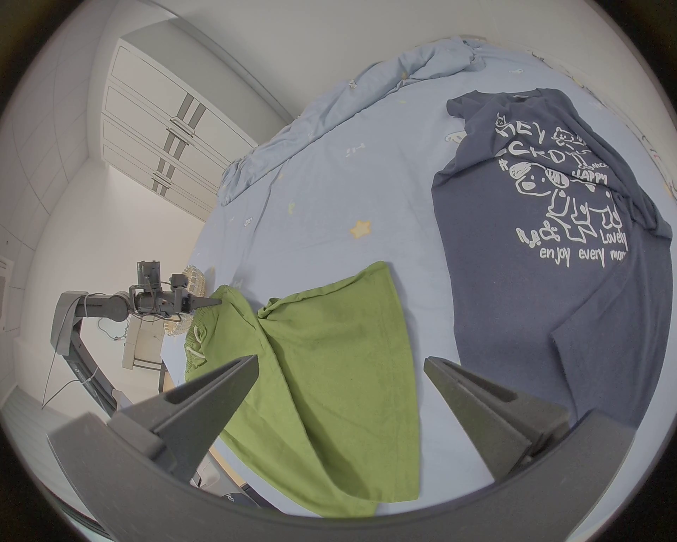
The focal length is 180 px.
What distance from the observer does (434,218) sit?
199mm

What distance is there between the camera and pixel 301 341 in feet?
0.753

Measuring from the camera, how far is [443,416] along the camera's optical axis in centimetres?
11.8

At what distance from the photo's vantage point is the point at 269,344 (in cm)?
25.1

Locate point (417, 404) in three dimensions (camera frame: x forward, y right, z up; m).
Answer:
(0.132, 0.071, -0.118)

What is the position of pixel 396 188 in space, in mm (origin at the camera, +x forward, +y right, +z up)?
(251, 87, 122)

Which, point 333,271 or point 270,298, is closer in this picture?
point 333,271

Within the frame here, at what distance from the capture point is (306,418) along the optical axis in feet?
0.587

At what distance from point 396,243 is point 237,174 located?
1.042 metres

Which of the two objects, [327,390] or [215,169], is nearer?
[327,390]

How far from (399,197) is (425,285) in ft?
0.446

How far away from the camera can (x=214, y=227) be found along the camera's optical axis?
0.866 m

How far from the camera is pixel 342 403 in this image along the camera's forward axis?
0.168 m

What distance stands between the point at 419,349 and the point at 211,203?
7.464 feet

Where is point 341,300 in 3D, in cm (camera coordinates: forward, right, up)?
(21.7, 0.4, -3.5)

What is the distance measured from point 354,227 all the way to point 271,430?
1.028 ft

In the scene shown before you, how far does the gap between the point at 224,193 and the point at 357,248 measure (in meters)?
1.018

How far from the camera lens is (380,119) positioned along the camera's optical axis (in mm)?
371

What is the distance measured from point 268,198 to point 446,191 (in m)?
0.502

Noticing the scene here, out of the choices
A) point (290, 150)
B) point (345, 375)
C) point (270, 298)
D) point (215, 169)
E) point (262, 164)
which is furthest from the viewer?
point (215, 169)

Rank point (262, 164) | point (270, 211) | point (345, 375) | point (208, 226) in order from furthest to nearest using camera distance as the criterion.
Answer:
1. point (208, 226)
2. point (262, 164)
3. point (270, 211)
4. point (345, 375)

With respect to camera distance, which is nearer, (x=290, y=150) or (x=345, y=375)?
(x=345, y=375)

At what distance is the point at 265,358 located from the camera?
0.819ft
